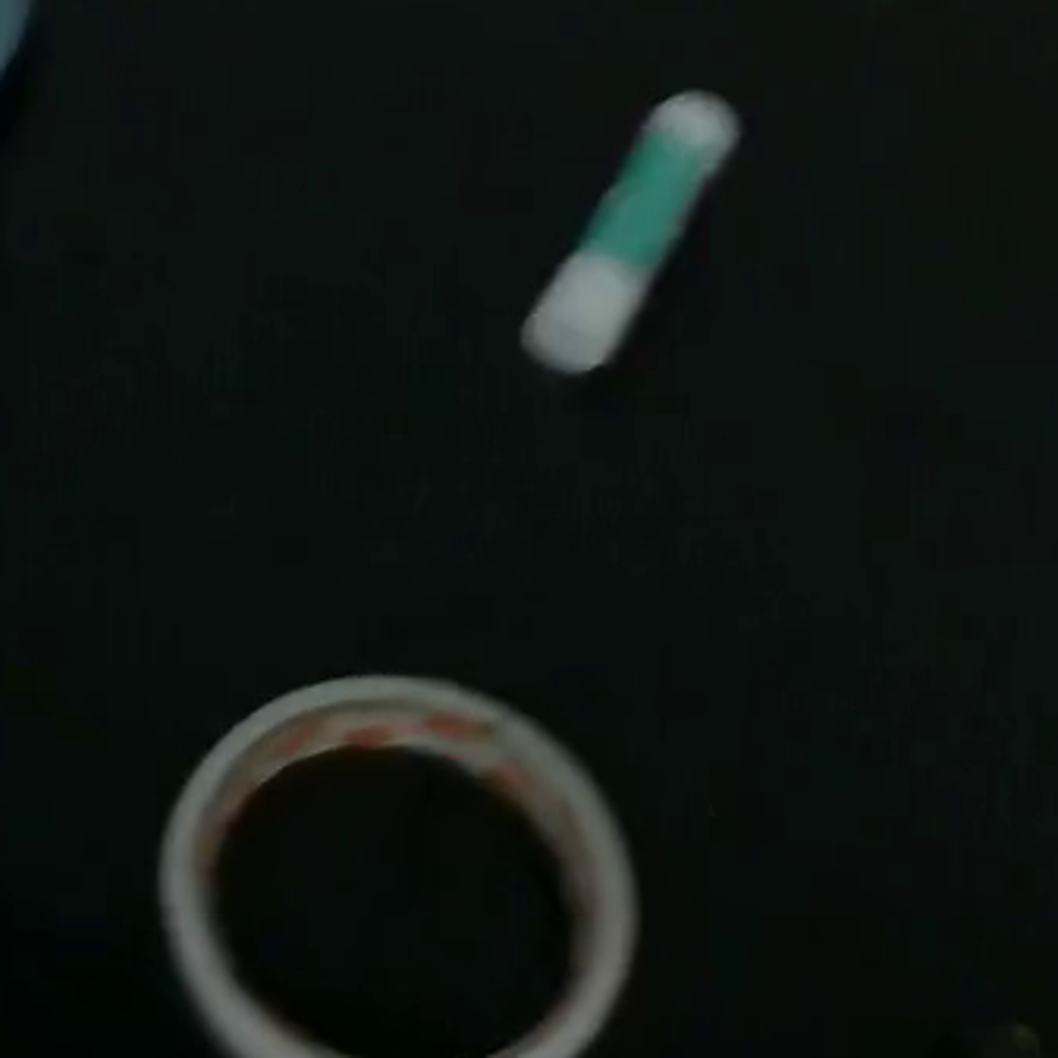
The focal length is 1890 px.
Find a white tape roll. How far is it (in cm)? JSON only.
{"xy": [444, 723], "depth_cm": 41.9}
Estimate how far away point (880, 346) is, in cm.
48.9
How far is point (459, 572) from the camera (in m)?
0.450
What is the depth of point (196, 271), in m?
0.488
